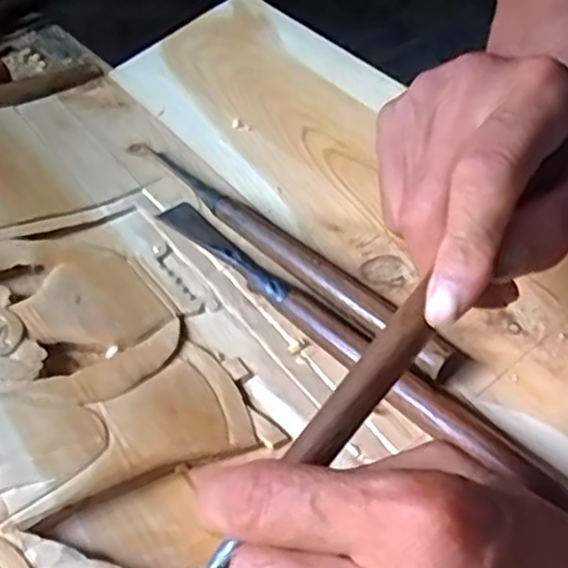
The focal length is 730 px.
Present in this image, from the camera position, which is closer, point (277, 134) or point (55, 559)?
point (55, 559)

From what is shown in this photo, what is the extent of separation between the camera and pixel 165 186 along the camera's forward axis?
0.43 meters

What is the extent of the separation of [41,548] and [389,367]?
0.13 m

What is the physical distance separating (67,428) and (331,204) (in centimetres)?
19.0

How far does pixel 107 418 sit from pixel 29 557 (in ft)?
0.21

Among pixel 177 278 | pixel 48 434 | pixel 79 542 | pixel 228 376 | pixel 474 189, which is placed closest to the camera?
pixel 474 189

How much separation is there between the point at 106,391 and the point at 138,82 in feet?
0.93

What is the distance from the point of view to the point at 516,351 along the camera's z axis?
1.054 feet

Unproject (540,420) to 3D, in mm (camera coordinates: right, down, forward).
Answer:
(107, 57, 301)

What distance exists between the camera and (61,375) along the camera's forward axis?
12.11 inches

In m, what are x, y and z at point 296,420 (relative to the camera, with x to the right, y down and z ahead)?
(0.005, 0.057, 0.308)

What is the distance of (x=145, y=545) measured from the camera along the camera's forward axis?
0.26 m

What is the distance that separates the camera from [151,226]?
402mm

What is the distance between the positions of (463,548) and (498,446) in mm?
115

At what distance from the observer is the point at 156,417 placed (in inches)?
11.70

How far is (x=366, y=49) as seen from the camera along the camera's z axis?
1.68m

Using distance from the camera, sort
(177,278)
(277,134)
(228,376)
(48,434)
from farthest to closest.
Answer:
(277,134) → (177,278) → (228,376) → (48,434)

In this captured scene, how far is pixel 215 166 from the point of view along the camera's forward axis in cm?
44.3

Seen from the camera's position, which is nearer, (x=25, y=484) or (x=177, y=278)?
(x=25, y=484)

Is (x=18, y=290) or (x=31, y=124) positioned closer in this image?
(x=18, y=290)

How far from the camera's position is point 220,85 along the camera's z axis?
19.26 inches

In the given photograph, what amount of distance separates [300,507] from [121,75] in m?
0.41

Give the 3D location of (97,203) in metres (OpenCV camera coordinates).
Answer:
(-0.105, -0.046, 0.415)
